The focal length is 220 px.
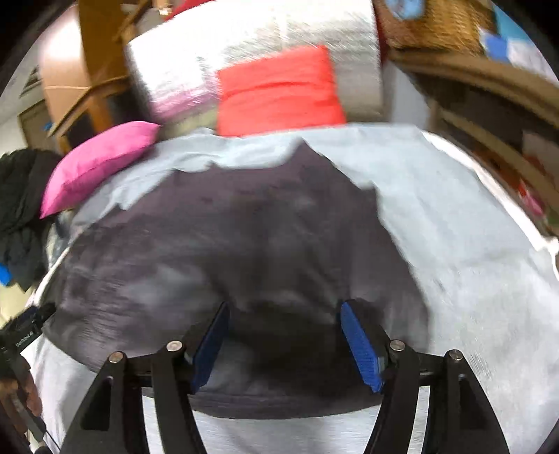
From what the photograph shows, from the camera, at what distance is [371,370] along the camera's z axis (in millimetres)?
66

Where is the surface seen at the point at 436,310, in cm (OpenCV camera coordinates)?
(14.3, 6.3, 15.8)

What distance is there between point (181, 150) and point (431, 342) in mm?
580

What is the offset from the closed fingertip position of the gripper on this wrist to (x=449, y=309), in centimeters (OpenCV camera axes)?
(15.7, 2.6, 2.5)

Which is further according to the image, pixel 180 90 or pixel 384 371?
pixel 180 90

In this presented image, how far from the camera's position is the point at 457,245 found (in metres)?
0.192

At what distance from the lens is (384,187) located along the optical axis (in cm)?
28.8

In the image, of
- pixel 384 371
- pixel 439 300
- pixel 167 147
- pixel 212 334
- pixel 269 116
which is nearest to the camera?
pixel 384 371

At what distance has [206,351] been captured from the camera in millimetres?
76

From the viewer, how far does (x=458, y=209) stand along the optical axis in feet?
0.727

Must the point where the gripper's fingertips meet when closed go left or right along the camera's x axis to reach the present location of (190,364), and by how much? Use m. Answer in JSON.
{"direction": "left", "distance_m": 0.035}

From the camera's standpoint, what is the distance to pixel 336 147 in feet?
1.301

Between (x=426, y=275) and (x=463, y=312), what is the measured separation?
5.8 cm

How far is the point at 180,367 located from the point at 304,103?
2.147 ft

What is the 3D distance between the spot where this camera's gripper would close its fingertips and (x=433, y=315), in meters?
0.143

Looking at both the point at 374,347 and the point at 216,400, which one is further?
the point at 216,400

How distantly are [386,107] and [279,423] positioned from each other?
93.1 centimetres

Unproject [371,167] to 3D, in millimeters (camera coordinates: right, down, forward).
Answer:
(149, -130, 330)

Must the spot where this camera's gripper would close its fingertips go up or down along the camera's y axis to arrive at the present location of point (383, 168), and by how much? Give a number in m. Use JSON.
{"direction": "up", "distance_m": 0.165}

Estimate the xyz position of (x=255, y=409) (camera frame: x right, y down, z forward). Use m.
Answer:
(-0.017, 0.100, 0.102)

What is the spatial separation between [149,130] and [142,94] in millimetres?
491

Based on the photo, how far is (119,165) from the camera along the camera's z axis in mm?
373

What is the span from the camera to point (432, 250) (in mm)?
201

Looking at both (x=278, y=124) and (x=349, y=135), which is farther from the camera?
(x=278, y=124)

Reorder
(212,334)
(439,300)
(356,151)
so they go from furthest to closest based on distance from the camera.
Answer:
(356,151) → (439,300) → (212,334)

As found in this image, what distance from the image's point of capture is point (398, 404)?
0.140ft

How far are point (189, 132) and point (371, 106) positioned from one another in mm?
745
